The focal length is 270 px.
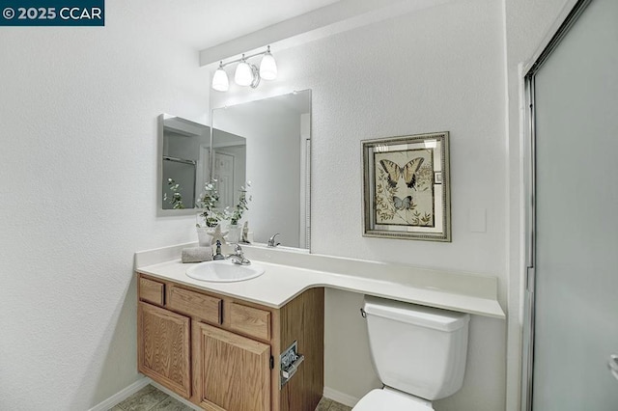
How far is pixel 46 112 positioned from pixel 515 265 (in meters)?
2.43

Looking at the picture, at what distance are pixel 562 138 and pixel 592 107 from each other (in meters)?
0.19

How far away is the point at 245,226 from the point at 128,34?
4.87 feet

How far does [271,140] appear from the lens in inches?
78.3

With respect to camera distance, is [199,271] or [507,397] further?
[199,271]

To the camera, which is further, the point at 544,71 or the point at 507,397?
the point at 507,397

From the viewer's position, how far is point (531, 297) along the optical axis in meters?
1.12

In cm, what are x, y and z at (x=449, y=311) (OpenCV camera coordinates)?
(66, 50, 126)

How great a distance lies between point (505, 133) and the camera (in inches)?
51.8

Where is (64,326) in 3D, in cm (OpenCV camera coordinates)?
(-133, 66, 145)

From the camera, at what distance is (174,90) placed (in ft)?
6.64

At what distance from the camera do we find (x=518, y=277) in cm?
121

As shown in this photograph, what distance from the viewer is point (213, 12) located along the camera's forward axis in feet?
5.66

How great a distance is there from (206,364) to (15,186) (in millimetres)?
1294

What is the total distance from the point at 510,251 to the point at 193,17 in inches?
91.5

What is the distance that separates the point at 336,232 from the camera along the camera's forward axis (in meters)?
1.73

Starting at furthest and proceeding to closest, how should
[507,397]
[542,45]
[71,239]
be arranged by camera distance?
[71,239], [507,397], [542,45]

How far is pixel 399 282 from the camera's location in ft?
4.96

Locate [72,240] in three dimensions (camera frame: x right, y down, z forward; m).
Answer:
(-1.31, 0.20, 1.49)

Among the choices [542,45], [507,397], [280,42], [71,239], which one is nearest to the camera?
[542,45]

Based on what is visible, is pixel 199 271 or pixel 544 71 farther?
pixel 199 271

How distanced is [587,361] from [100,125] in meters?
2.36

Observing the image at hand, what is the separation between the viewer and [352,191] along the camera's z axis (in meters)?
1.67
